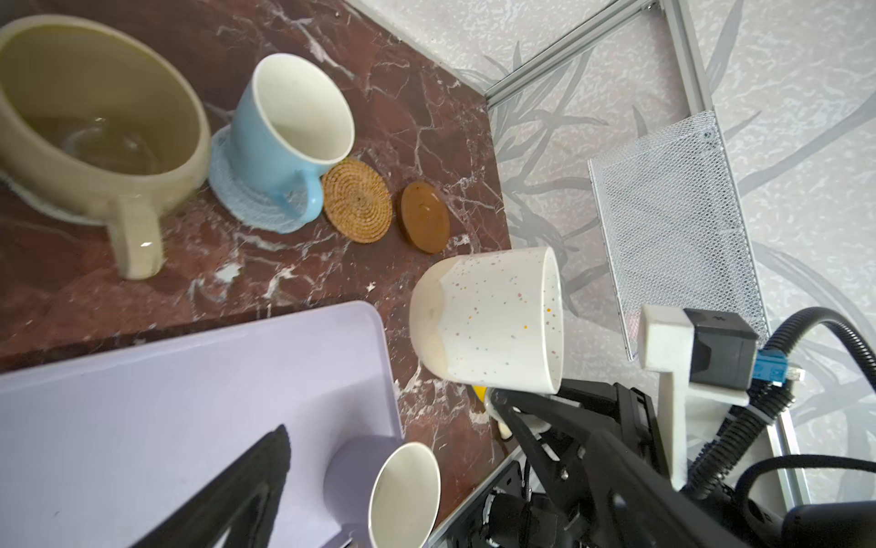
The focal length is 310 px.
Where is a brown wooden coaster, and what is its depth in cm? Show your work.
Pixel: (424, 210)
Opposite edges: (417, 182), (432, 253)
Size in the image = sqrt((432 - 417)**2 + (253 - 182)**2) = 73 px
True size ~ 10.8 cm
Distance from the camera = focal length * true size / size in the image = 310 * 10.8 / 73 = 45.9 cm
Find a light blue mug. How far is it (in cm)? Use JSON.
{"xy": [293, 134], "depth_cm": 31.5}
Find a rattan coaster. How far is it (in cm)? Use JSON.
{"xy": [357, 202], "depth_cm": 39.9}
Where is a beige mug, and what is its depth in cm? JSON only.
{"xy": [105, 130], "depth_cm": 23.2}
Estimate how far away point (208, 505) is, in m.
0.065
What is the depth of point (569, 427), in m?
0.195
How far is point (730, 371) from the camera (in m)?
0.156
